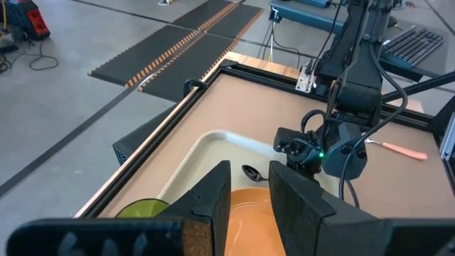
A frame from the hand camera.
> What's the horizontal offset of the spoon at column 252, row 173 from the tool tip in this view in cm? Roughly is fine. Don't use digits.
right four centimetres
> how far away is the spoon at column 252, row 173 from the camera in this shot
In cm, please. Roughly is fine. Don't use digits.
fifty-four centimetres
